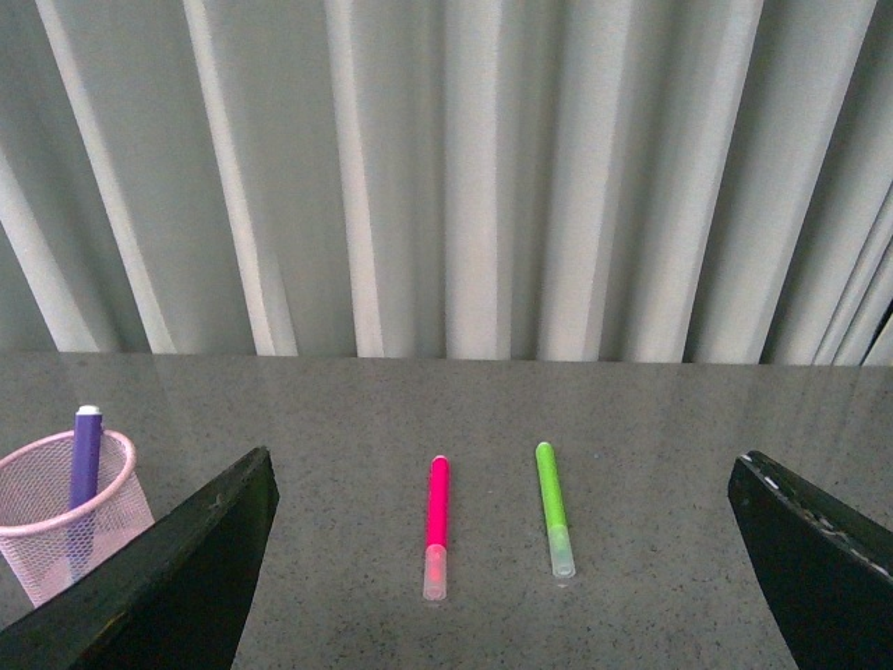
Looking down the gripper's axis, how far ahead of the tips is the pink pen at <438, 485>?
0.260 meters

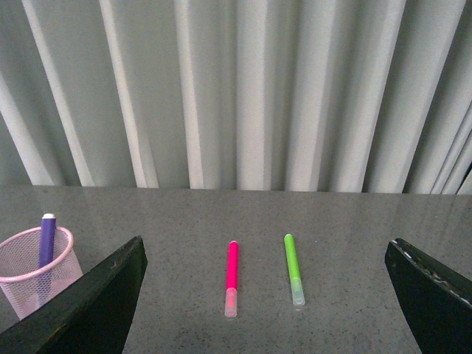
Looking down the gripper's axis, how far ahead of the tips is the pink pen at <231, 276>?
0.220 meters

